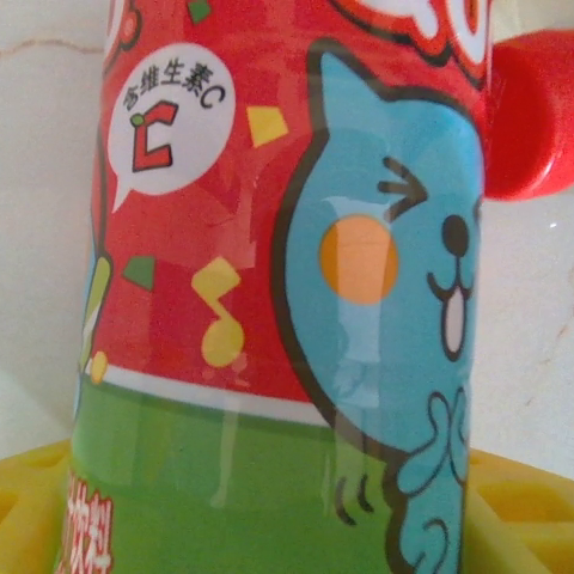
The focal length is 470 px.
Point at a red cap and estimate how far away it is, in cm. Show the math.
Location: (556, 114)
Edges: (556, 30), (556, 191)
Span in pixels = 191 − 30 = 161 px
Actual span ≈ 2.8 cm
Depth = focal length × actual span ÷ span in pixels = 470 × 2.8 ÷ 161 = 8.2 cm
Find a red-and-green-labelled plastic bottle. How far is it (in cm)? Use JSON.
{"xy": [269, 300], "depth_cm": 5.5}
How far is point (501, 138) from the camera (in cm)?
8.2
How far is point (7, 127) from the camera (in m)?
0.100
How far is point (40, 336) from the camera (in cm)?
9.9
